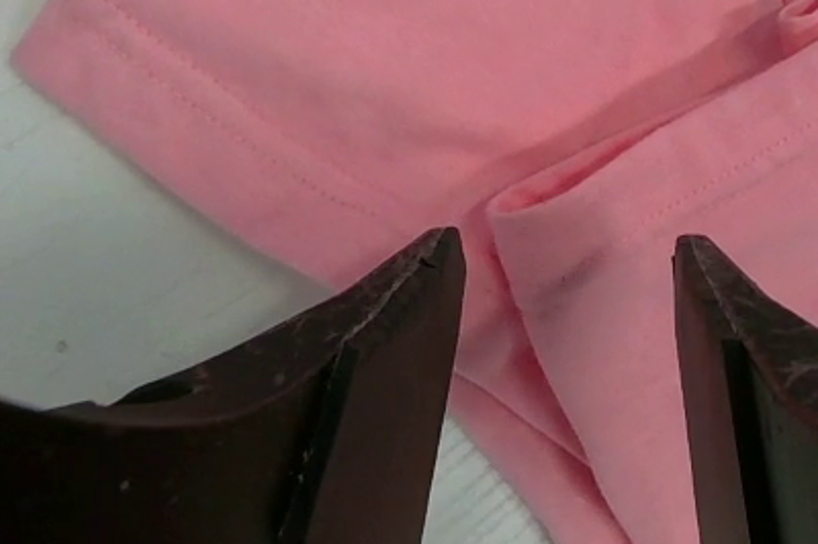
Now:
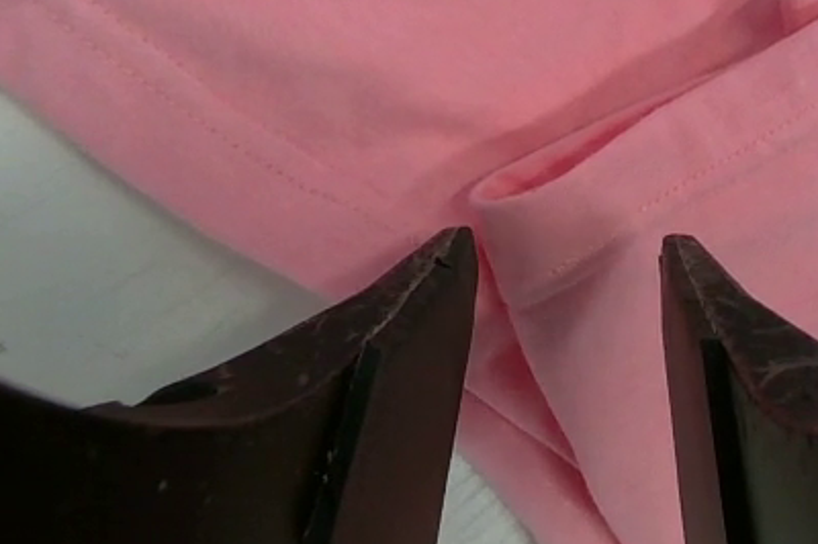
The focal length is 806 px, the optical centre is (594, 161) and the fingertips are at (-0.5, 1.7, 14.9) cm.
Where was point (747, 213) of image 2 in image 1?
[746, 225]
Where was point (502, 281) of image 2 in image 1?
[515, 287]
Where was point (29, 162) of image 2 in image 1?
[90, 177]
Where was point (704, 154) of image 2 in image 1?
[704, 170]
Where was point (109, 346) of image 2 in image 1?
[156, 345]
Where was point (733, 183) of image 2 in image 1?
[732, 196]
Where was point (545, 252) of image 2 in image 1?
[555, 260]
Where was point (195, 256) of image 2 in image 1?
[237, 263]
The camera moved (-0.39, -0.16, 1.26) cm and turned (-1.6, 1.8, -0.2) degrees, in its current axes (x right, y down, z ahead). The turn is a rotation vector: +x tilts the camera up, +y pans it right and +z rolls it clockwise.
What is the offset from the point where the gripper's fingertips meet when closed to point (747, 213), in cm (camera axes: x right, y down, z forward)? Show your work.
In image 1: (746, 225)
Lens distortion: small
Without the rotation = (746, 225) rotated by (1.6, -1.8, 0.2) degrees = (719, 203)
Parallax in x = 719 − 747 = -28 px
Pixels from centre = 719 − 594 = 125 px
Depth = (focal length × move right − pixels from centre × move ahead) ÷ parallax = (806 × (-0.39) − 125 × 1.26) ÷ (-28) = (-314.34 − 157.5) ÷ (-28) = -471.84 ÷ (-28) = 16.9 cm
Right of the camera = (x − centre x) × depth ÷ focal length = (747 − 594) × 16.9 ÷ 806 = 3.2 cm
Down from the camera = (y − centre y) × depth ÷ focal length = (213 − 161) × 16.9 ÷ 806 = 1.1 cm
Offset = (right, down, depth) − fingertips = (3.2, 1.1, 16.9) − (-0.5, 1.7, 14.9) = (3.7, -0.6, 2.0) cm
Would closing now pinch that exact spot? no
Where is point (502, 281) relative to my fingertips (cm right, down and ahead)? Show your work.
In image 1: (515, 287)
Lens distortion: small
Without the rotation = (515, 287) rotated by (1.6, -1.8, 0.2) degrees = (489, 264)
Parallax in y = 264 − 281 = -17 px
Pixels from centre = 264 − 161 = 103 px
Depth = (focal length × move down − pixels from centre × move ahead) ÷ parallax = (806 × (-0.16) − 103 × 1.26) ÷ (-17) = (-128.96 − 129.78) ÷ (-17) = -258.74 ÷ (-17) = 15.2 cm
Right of the camera = (x − centre x) × depth ÷ focal length = (502 − 594) × 15.2 ÷ 806 = -1.7 cm
Down from the camera = (y − centre y) × depth ÷ focal length = (281 − 161) × 15.2 ÷ 806 = 2.3 cm
Offset = (right, down, depth) − fingertips = (-1.7, 2.3, 15.2) − (-0.5, 1.7, 14.9) = (-1.2, 0.6, 0.3) cm
Would closing now pinch that exact spot? yes
